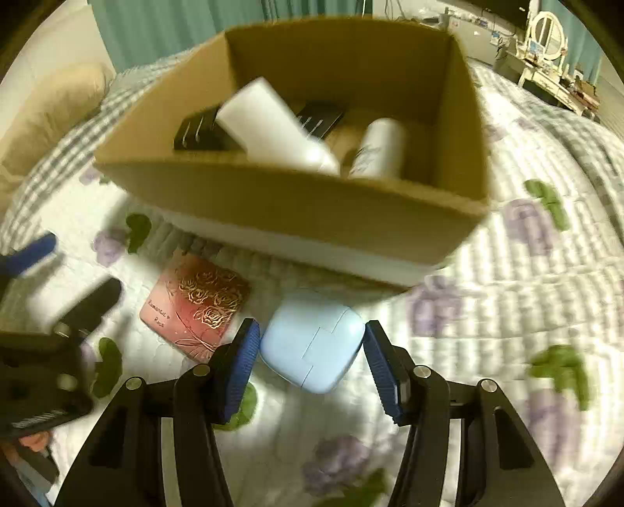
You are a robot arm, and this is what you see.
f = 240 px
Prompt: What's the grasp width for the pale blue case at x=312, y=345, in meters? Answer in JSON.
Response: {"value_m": 0.044}

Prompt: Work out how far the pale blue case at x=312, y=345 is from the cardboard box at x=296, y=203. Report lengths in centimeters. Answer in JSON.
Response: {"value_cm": 6.3}

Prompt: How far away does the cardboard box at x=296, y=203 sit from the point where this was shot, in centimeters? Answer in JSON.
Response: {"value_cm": 8.0}

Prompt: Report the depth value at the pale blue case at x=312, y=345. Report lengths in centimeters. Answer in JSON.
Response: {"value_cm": 10.4}

